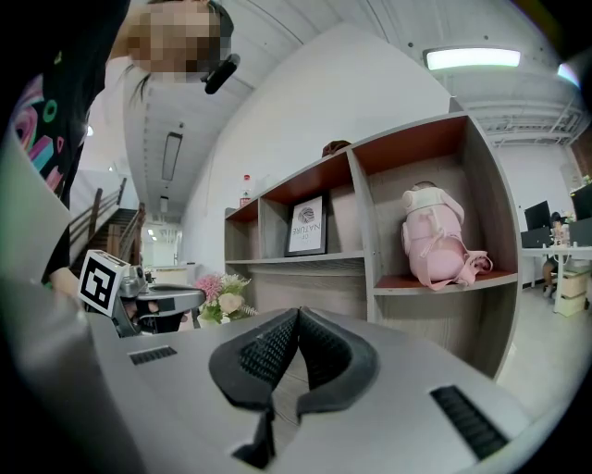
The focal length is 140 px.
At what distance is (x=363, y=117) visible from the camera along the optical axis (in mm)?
353

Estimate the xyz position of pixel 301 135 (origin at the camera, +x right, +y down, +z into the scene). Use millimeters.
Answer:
(19, -439, 528)

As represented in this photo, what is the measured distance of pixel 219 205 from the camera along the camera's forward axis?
1.101m

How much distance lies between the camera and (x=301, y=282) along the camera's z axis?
0.495 metres

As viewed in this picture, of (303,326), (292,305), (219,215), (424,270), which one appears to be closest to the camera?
(303,326)

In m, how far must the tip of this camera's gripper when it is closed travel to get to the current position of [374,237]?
0.243

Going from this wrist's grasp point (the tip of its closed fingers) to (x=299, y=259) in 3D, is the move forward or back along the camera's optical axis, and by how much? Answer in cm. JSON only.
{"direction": "forward", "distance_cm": 22.8}

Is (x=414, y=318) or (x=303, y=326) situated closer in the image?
(x=303, y=326)

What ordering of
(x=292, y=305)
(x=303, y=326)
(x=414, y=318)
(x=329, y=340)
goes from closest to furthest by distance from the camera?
(x=329, y=340) < (x=303, y=326) < (x=414, y=318) < (x=292, y=305)

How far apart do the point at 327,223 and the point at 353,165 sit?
0.639 ft

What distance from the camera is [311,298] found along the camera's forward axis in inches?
18.19

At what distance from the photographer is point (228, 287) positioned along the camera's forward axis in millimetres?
291

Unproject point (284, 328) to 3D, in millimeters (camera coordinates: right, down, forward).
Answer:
(-8, 60, 82)

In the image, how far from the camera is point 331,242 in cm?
43.4

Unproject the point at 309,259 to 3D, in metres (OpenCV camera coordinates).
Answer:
(0.029, 0.052, 0.316)

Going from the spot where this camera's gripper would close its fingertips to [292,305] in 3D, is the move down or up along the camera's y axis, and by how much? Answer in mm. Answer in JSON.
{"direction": "down", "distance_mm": 215}

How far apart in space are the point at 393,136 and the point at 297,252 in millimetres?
397

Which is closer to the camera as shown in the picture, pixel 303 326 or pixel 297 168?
pixel 303 326

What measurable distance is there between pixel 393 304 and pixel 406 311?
0.126 ft

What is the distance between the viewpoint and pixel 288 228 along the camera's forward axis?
0.519 m

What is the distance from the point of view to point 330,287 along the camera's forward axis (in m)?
0.418

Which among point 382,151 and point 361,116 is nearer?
point 382,151

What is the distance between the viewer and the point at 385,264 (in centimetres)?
31.8

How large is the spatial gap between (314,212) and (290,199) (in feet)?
0.385

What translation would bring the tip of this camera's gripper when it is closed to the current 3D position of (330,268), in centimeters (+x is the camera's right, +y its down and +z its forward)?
(11.0, 4.2, 30.5)

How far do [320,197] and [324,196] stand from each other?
1.3 cm

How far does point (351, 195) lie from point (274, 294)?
1.652 ft
